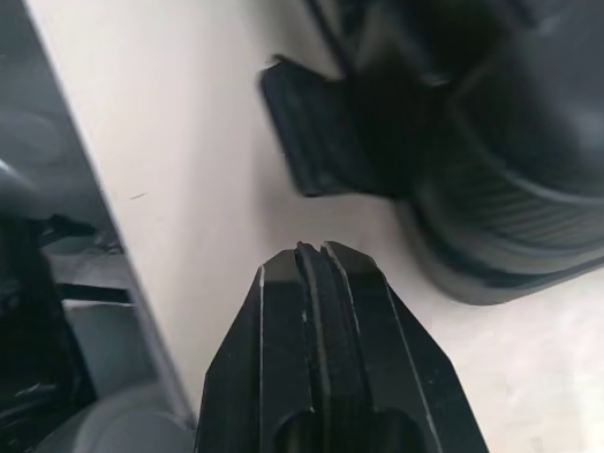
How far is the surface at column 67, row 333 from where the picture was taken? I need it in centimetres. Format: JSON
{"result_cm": 24.9}
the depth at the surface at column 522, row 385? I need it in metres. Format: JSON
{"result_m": 0.101}
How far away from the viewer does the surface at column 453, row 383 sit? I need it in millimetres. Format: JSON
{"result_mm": 63}
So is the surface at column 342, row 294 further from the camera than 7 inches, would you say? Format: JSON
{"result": false}
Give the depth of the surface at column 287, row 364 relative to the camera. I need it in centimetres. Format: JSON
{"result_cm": 6.1}
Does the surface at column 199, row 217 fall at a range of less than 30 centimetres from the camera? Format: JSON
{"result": true}
